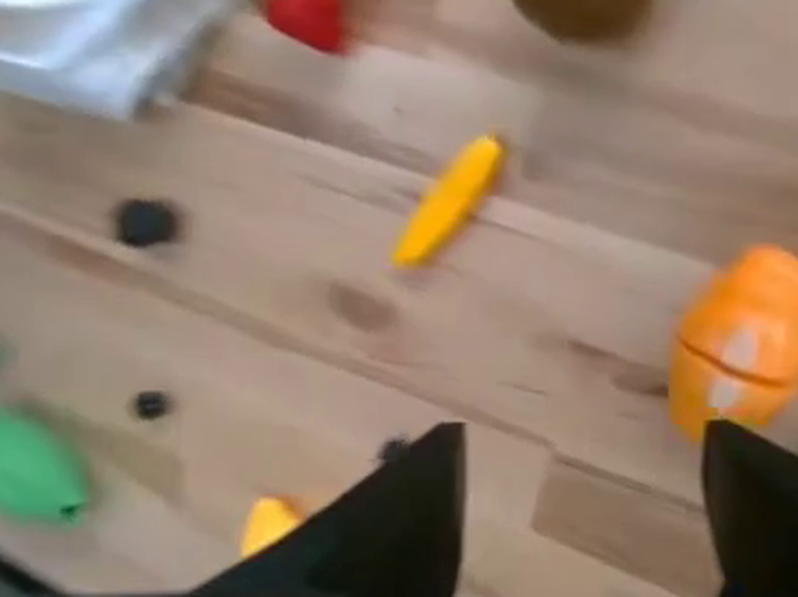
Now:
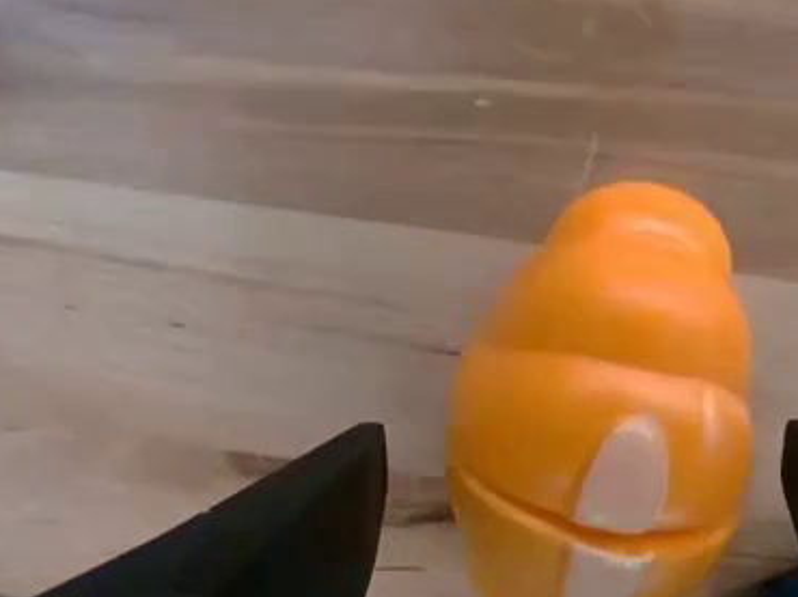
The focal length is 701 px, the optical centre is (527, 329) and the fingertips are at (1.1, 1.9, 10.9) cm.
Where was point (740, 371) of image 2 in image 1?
out of view
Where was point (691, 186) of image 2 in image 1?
out of view
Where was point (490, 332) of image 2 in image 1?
[701, 294]
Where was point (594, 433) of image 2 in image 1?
[734, 328]
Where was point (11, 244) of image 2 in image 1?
[524, 236]
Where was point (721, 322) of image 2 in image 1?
[797, 301]
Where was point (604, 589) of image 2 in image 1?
[726, 396]
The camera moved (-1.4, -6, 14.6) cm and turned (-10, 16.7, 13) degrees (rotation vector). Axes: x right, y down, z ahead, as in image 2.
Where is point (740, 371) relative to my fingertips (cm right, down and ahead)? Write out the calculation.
In image 1: out of view, so can't triangulate
Estimated depth ≈ 9.1 cm
Right of the camera = (x − centre x) × depth / focal length = (740 − 527) × 9.1 / 701 = 2.8 cm
Down from the camera = (y − centre y) × depth / focal length = (371 − 329) × 9.1 / 701 = 0.5 cm
Offset = (right, down, depth) − fingertips = (2.8, 0.5, 9.1) − (1.1, 1.9, 10.9) = (1.7, -1.4, -1.8) cm
Between the fingers? no
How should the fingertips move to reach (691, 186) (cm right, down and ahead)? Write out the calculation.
In image 1: out of view, so can't triangulate
Estimated depth ≈ 10.2 cm
Right of the camera = (x − centre x) × depth / focal length = (691 − 527) × 10.2 / 701 = 2.4 cm
Down from the camera = (y − centre y) × depth / focal length = (186 − 329) × 10.2 / 701 = -2.1 cm
Offset = (right, down, depth) − fingertips = (2.4, -2.1, 10.2) − (1.1, 1.9, 10.9) = (1.3, -4.0, -0.7) cm
Between the fingers? no
